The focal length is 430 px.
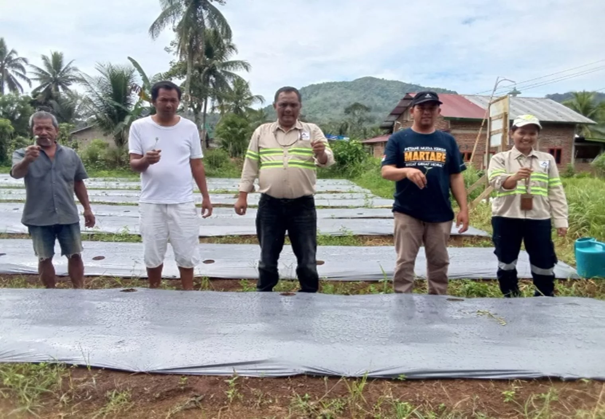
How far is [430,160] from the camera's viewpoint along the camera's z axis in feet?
8.08

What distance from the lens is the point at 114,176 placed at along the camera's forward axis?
46.2 ft

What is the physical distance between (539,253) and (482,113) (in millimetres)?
17058

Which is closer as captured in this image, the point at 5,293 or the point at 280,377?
the point at 280,377

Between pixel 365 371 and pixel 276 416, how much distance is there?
0.40 m

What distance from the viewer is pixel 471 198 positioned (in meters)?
7.40

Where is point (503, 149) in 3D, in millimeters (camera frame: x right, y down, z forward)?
(2782, -828, 5953)

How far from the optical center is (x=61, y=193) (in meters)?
2.70

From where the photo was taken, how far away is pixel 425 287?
3.23 meters

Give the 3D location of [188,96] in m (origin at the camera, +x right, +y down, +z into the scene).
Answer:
(-4.84, -4.78, 18.17)

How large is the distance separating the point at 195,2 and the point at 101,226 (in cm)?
1680

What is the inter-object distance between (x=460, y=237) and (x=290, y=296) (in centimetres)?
299

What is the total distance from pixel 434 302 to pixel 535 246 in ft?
2.78

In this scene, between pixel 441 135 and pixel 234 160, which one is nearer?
pixel 441 135

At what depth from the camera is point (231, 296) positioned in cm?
239

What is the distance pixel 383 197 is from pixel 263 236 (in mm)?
6426

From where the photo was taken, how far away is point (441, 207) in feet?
8.16

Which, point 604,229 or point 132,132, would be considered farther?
point 604,229

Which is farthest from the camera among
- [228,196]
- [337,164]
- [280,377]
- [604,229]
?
[337,164]

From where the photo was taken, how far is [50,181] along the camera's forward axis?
2.67 m

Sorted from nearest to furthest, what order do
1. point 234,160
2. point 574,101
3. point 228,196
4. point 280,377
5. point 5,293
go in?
point 280,377, point 5,293, point 228,196, point 234,160, point 574,101

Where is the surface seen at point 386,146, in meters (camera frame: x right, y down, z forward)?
(0.49, -0.36, 2.49)

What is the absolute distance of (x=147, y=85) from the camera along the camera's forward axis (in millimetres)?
15742
